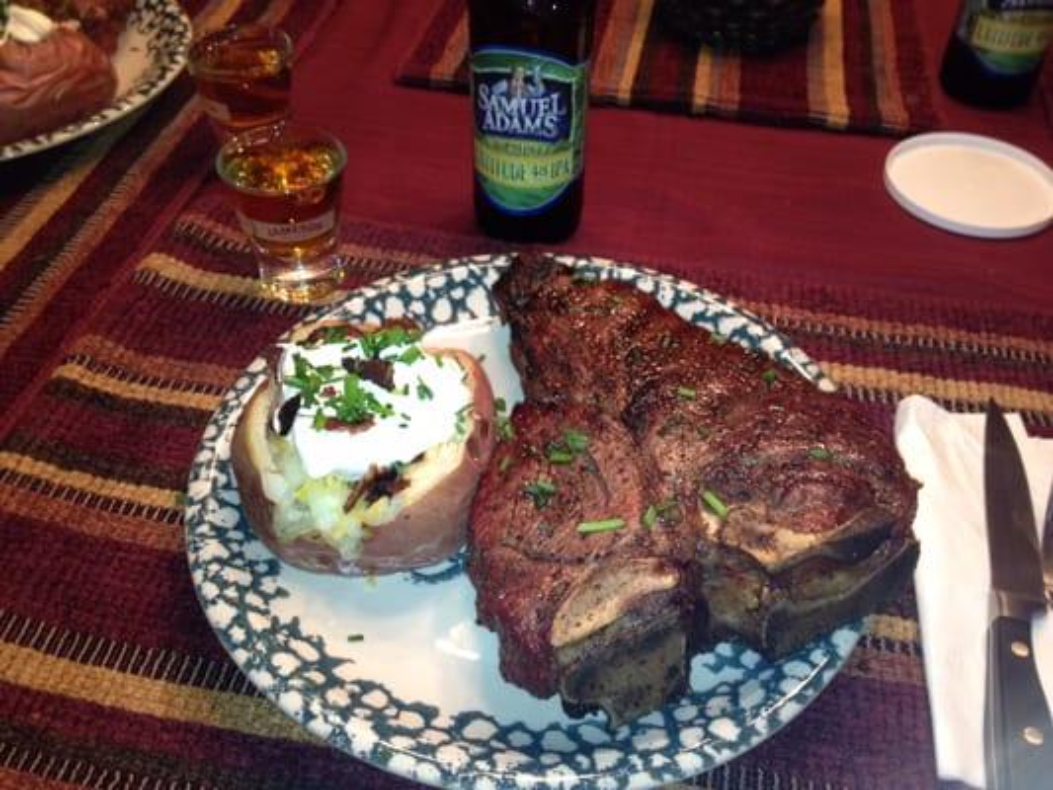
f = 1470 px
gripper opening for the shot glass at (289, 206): 4.8 centimetres.
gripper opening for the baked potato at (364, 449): 9.7 centimetres.
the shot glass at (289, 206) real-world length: 8.2 centimetres.
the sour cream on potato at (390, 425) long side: 7.1 centimetres.
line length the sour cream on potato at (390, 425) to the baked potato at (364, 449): 1.3 centimetres.
